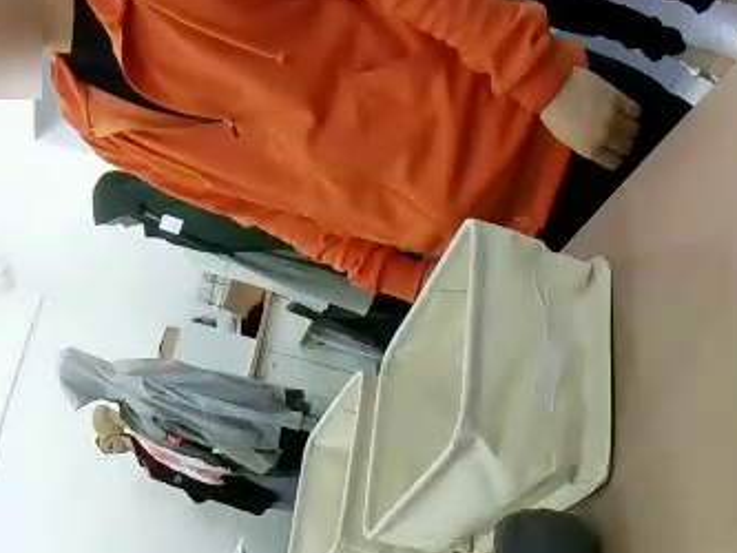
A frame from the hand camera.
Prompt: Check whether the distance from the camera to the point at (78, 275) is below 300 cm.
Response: Nope

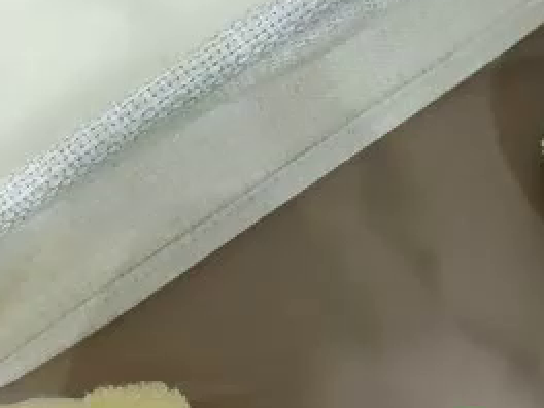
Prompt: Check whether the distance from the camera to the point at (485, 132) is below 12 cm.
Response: Nope

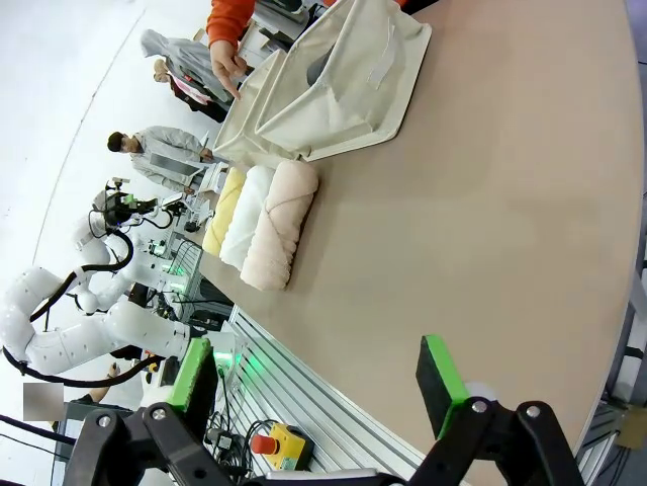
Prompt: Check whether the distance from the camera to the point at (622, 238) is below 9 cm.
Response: Nope

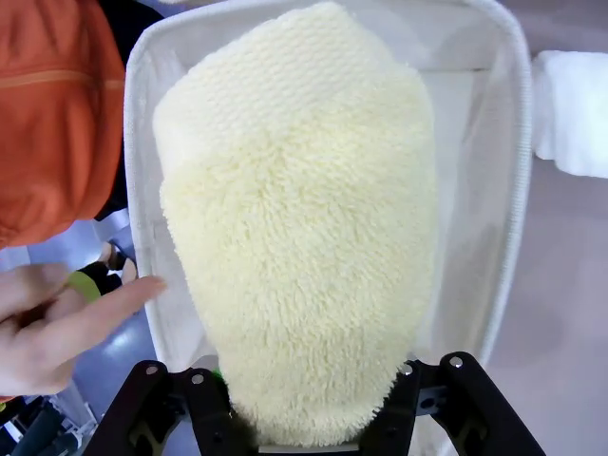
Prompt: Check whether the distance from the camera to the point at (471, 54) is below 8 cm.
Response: Nope

